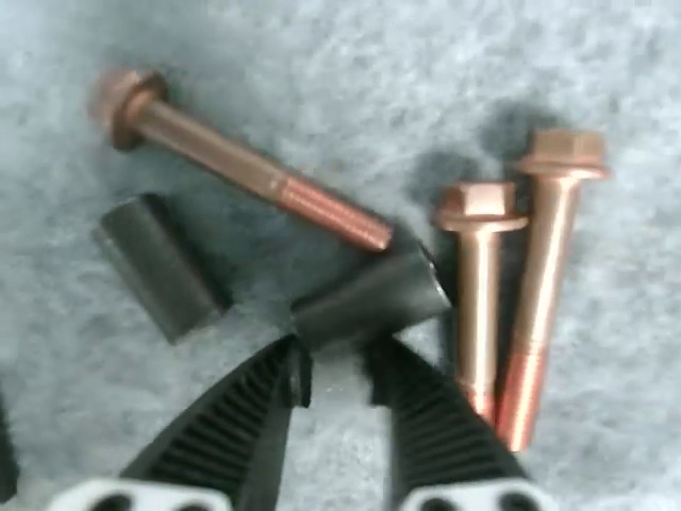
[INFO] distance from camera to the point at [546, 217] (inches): 4.0
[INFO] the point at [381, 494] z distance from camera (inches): 4.9
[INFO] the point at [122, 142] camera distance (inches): 4.3
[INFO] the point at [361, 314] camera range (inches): 4.3
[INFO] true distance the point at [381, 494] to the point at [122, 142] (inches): 4.2
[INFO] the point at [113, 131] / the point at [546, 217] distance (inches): 3.8
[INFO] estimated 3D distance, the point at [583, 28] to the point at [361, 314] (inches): 3.1
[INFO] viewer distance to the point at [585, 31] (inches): 4.0
